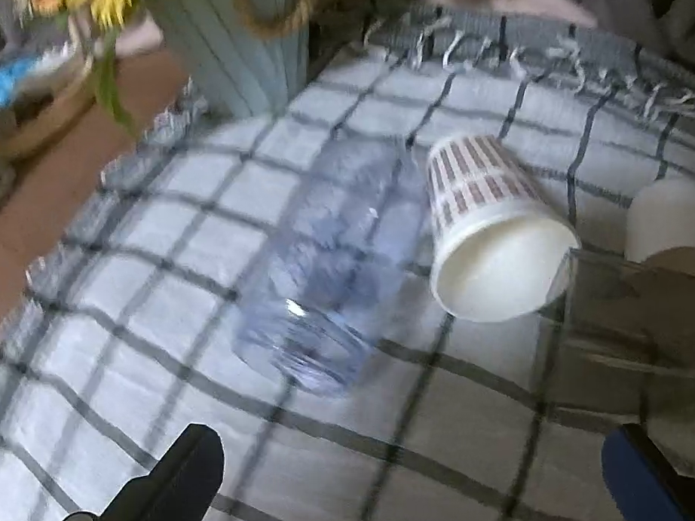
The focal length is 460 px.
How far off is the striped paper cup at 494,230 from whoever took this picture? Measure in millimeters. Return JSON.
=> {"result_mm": 193}
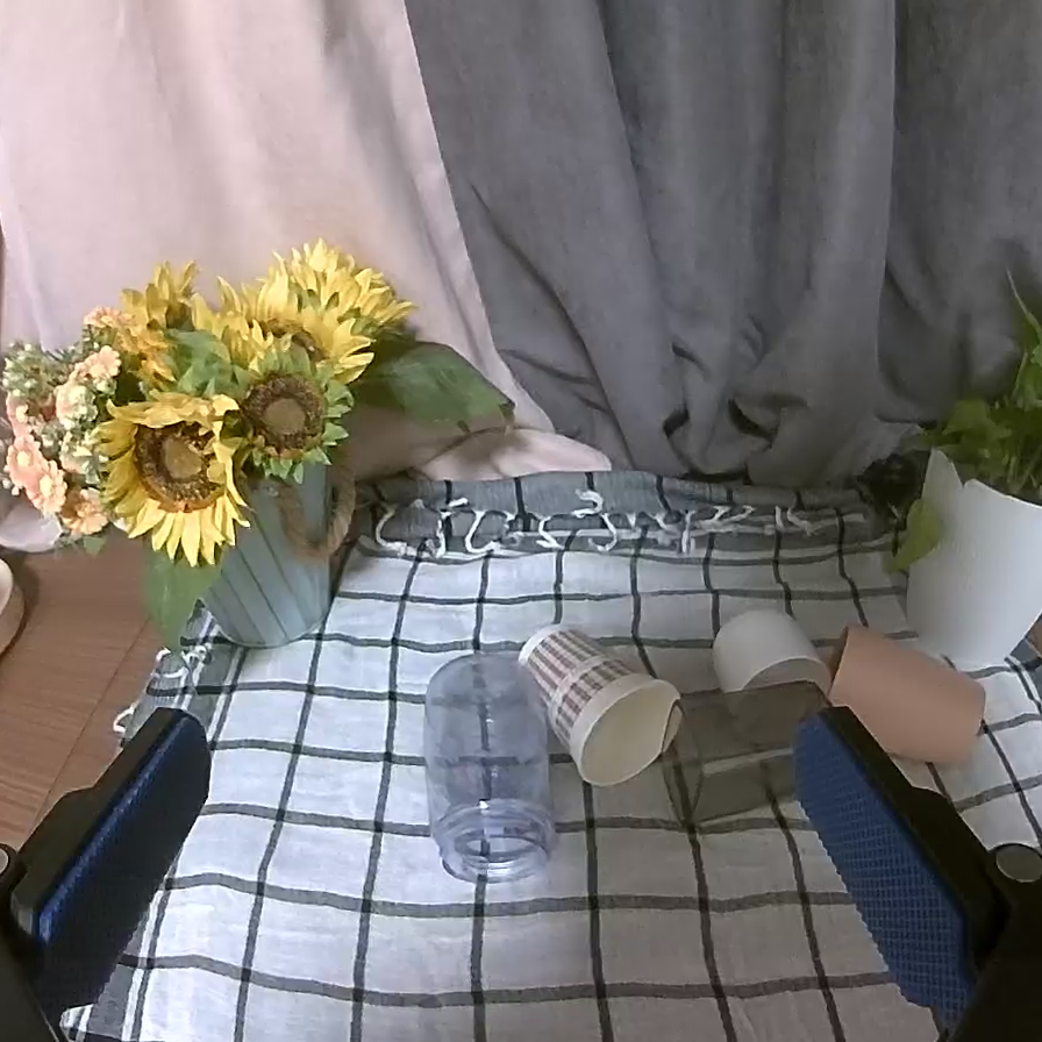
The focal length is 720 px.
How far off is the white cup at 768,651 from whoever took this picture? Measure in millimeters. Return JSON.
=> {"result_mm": 404}
